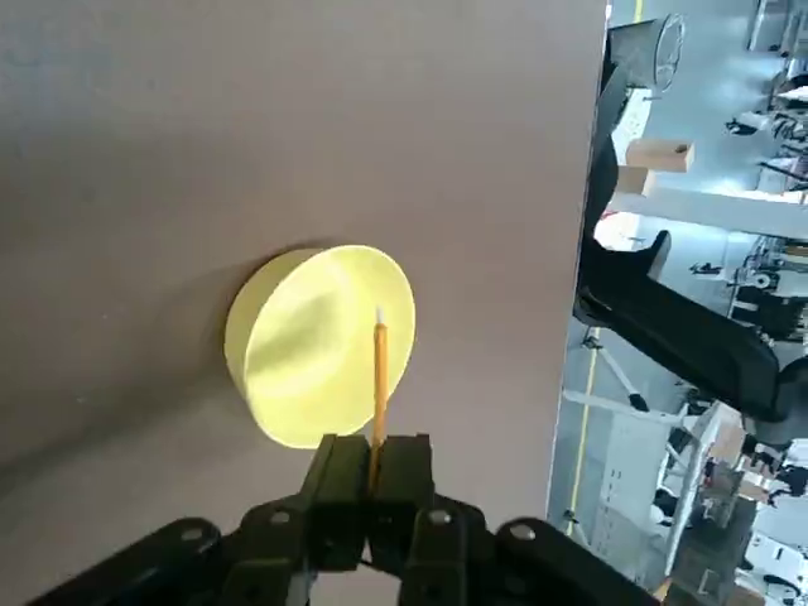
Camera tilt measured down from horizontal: 41 degrees
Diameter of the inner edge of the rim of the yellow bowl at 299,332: 11.2 centimeters
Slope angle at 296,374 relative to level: 19 degrees
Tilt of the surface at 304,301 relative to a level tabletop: 2 degrees
